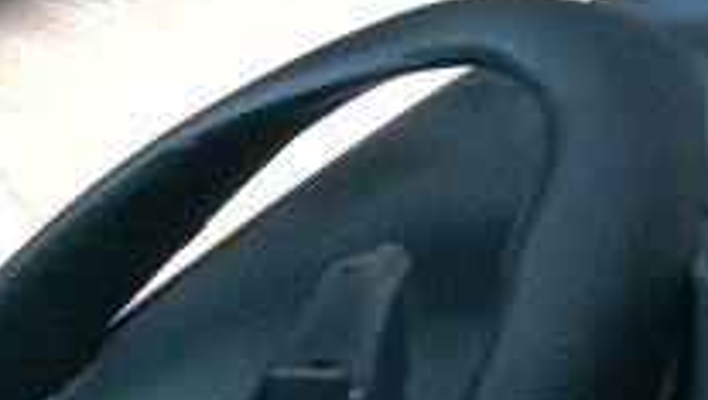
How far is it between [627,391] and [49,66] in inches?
8.19

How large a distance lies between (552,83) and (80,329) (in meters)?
0.103

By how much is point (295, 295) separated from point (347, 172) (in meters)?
0.035

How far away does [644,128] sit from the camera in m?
0.092

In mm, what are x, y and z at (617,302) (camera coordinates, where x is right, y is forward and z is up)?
(30, 79, -11)

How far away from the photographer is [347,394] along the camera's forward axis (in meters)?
0.069

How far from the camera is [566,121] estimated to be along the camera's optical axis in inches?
3.69

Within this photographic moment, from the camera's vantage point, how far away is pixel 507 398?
0.247 feet

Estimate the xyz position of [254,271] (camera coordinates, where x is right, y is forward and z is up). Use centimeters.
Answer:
(-2.0, 15.8, -1.5)

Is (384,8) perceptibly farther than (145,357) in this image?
Yes

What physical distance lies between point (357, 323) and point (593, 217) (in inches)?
1.20

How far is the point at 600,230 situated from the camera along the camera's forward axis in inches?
3.30

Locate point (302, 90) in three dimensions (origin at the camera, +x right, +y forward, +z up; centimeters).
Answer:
(-0.8, 13.4, 1.9)

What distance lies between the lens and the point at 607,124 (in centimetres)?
9.2

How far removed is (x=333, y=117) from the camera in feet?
0.656

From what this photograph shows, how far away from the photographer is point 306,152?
0.639ft

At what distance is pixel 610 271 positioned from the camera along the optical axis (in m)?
0.081

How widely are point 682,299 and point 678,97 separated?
1.12 inches

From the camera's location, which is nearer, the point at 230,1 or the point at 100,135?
the point at 100,135

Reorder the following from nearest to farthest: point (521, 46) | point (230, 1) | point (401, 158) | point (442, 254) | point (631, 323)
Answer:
point (631, 323)
point (521, 46)
point (442, 254)
point (401, 158)
point (230, 1)

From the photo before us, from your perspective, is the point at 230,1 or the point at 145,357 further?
the point at 230,1

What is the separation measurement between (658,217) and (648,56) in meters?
0.026

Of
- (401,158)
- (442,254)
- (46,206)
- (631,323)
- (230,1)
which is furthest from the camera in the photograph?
(230,1)
